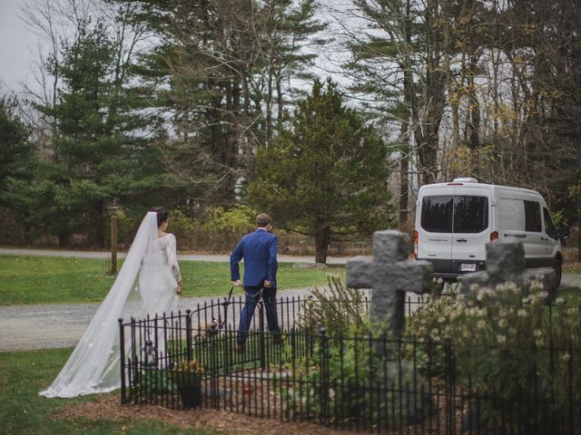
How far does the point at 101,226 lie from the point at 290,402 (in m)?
32.8

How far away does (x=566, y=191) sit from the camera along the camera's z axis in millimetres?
28594

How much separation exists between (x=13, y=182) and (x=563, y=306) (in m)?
35.3

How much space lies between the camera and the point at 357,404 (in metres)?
6.42

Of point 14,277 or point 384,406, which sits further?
point 14,277

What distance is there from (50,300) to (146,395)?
37.6ft

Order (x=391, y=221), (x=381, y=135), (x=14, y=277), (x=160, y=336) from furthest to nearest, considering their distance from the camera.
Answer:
(x=381, y=135) > (x=391, y=221) > (x=14, y=277) > (x=160, y=336)

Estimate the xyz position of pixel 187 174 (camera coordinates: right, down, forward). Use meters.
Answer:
(-5.40, -2.26, 37.53)

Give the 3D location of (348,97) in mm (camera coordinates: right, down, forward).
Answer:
(2416, -5040, 30031)

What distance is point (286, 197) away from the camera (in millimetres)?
25844

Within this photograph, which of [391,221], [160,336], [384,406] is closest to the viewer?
[384,406]

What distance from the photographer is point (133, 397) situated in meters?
7.62

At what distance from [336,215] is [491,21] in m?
9.38

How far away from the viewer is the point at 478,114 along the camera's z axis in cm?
2800

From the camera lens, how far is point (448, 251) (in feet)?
53.2

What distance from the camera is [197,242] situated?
120 feet

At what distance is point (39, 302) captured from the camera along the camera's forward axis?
700 inches

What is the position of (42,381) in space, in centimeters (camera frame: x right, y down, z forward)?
(-301, 200, 868)

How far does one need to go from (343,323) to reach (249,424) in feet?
6.36

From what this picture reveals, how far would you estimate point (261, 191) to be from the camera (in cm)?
2644

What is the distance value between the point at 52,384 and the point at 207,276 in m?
14.6

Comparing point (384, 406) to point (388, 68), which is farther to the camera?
point (388, 68)

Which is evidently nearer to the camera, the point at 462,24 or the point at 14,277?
the point at 14,277
